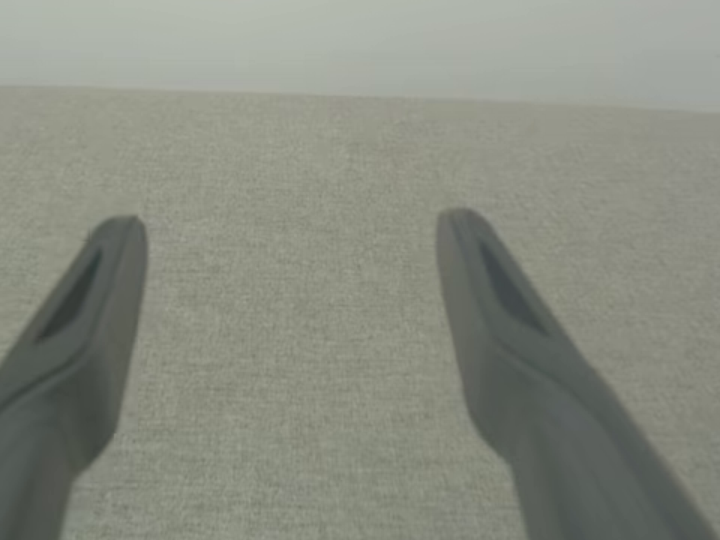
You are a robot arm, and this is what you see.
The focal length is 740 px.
Input: Please report the distance between the lens and the point at (x=104, y=297). Roughly is fine. Tell me briefly.
Output: 0.08 m.
Input: Please report the distance between the lens and the point at (x=387, y=242). Roughly is fine. Tell me briefly.
Output: 0.36 m.
Input: Please report the distance between the lens and the point at (x=359, y=537). Roughly is fine. Tell me briefly.
Output: 0.24 m.
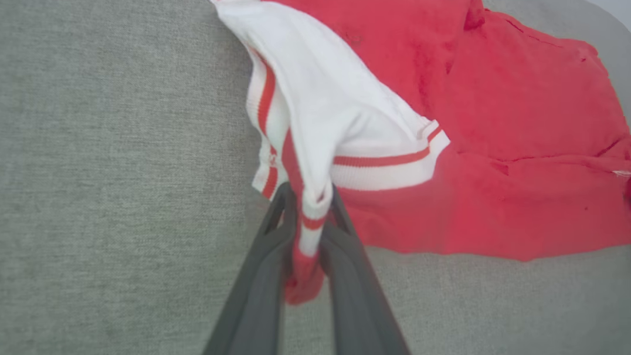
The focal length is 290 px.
Input: Please report the distance between the lens and the point at (x=465, y=302). Roughly is fine. Tell me briefly.
Output: 0.20 m.
Input: Please report the distance between the lens and the point at (x=91, y=259). Roughly is fine. Tell me briefly.
Output: 0.14 m.
Input: Please report the distance between the lens and the point at (x=563, y=90). Roughly is fine. Tell me briefly.
Output: 0.28 m.
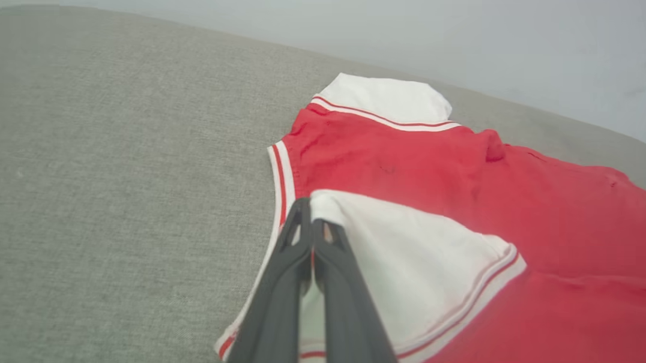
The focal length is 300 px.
Input: Please report the distance between the lens and the point at (x=7, y=194). Roughly is fine. Tell me briefly.
Output: 0.18 m.
Input: Please report the distance between the lens and the point at (x=11, y=347). Roughly is fine. Tell me briefly.
Output: 0.14 m.
Input: Please report the distance between the lens and the point at (x=157, y=57). Roughly is fine. Tell me briefly.
Output: 0.31 m.
